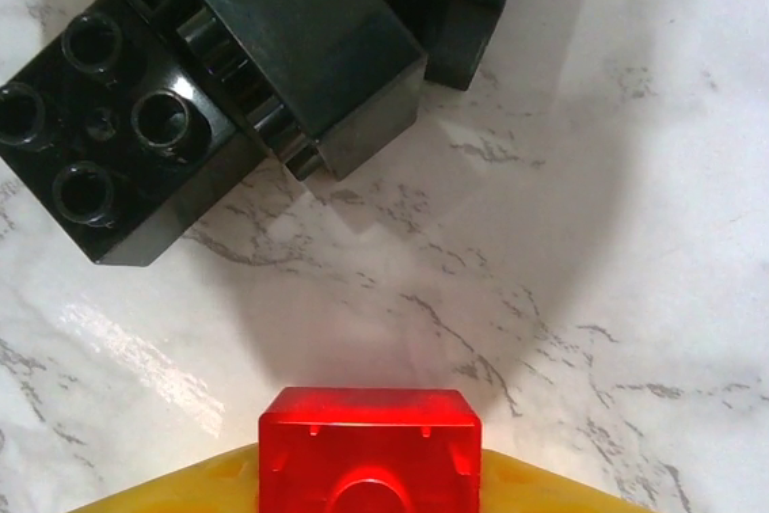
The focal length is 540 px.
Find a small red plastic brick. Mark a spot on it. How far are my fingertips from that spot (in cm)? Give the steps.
Where the fingertips would meet: at (369, 477), depth: about 9.3 cm
Small red plastic brick: at (370, 471), depth: about 6.9 cm
Ahead = object depth - fingertip depth = 6.9 - 9.3 = -2.4 cm
Right of the fingertips: about 0.0 cm
Down from the fingertips: about -1.0 cm
Straight-line distance = sqrt(ahead^2 + right^2 + down^2) = sqrt((-2.4)^2 + 0.0^2 + (-1.0)^2) = 2.6 cm
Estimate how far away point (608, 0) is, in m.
0.100
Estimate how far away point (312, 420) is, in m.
0.071
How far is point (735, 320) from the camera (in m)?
0.099
